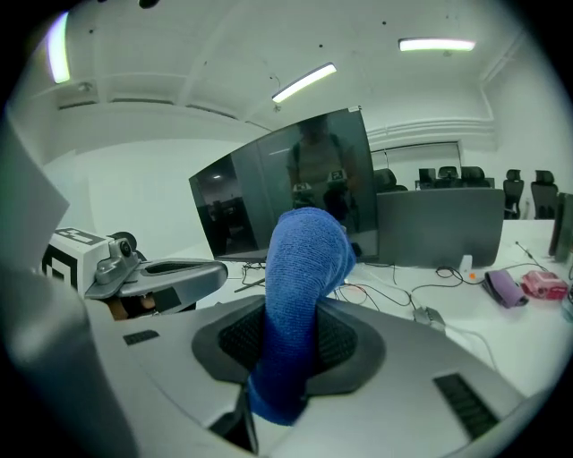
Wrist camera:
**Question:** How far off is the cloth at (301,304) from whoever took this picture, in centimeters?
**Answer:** 7.4cm

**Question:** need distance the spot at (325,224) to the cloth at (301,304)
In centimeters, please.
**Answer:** 5.8cm

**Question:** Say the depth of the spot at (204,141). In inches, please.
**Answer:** 79.2in

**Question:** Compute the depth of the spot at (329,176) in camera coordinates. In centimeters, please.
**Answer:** 28.7cm

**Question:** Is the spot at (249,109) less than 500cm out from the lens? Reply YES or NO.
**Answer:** YES

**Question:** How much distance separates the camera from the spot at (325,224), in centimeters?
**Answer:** 10.0cm

